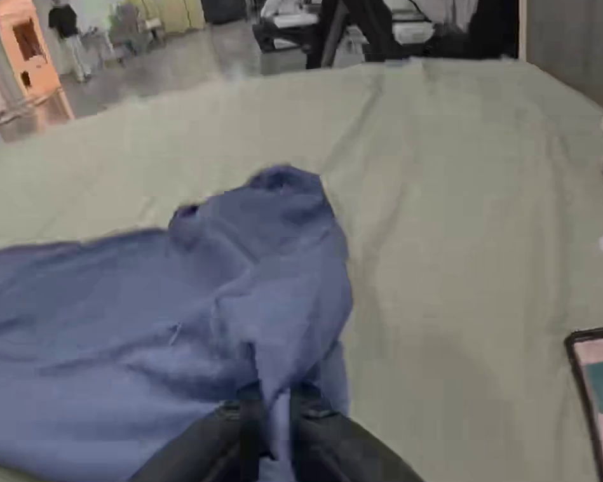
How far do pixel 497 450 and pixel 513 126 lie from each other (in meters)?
0.535

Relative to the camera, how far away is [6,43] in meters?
4.982

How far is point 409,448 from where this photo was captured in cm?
21.6

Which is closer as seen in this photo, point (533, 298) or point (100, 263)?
point (533, 298)

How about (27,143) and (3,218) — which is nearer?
(3,218)

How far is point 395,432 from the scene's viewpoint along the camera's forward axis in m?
0.226

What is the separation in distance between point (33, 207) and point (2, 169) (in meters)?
0.519

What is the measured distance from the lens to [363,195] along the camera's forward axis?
1.454 feet

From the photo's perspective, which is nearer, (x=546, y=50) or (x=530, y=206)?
(x=530, y=206)

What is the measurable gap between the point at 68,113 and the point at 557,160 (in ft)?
15.110

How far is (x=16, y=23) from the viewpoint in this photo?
4763 mm

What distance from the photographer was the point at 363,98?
2.346 feet

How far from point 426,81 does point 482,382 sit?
0.734 metres

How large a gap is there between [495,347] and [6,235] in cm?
74.2

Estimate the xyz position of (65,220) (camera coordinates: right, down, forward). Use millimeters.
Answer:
(-386, -33, 509)

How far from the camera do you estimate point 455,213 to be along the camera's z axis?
391 millimetres

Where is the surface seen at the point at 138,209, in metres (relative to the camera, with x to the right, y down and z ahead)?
(-0.241, -0.047, 0.496)

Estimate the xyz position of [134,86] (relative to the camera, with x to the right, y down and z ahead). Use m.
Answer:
(-1.961, -1.836, 3.714)

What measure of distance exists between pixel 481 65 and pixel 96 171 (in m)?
1.003

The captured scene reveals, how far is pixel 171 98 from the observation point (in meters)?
0.982

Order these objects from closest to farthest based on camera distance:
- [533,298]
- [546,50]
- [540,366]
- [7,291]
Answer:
[540,366]
[533,298]
[7,291]
[546,50]

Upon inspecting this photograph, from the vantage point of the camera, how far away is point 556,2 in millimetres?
626

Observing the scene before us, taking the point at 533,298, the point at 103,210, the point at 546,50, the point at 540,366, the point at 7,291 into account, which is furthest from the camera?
the point at 546,50
